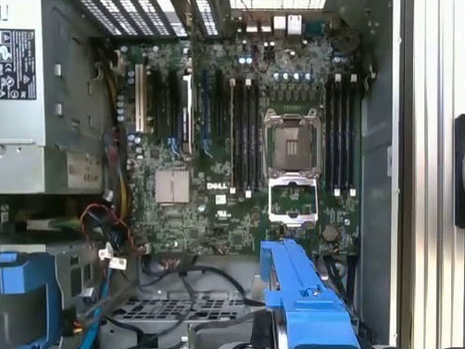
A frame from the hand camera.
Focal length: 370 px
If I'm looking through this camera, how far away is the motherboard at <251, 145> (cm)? Approximately 48.7 centimeters
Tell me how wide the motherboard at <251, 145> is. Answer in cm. Approximately 30.9 centimeters
